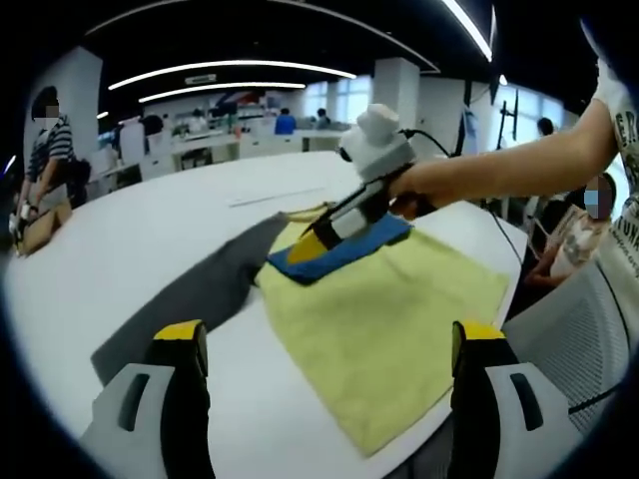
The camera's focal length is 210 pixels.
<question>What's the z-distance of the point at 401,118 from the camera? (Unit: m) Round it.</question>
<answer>3.77 m.</answer>
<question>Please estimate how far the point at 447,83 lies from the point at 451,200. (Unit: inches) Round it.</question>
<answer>211 in.</answer>
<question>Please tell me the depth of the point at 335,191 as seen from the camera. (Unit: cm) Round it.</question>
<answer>62 cm.</answer>
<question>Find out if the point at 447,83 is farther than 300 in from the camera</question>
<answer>No.</answer>
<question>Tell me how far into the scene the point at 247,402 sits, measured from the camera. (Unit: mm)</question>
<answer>137 mm.</answer>
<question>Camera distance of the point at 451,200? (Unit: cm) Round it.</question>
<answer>20 cm.</answer>
